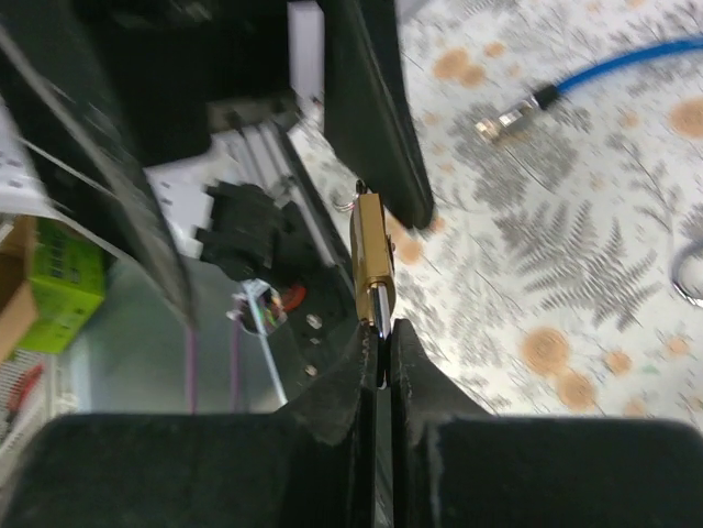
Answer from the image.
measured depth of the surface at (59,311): 79.3cm
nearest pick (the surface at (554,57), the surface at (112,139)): the surface at (112,139)
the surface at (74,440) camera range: 3.5cm
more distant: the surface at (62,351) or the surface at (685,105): the surface at (62,351)
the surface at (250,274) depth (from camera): 49.9cm
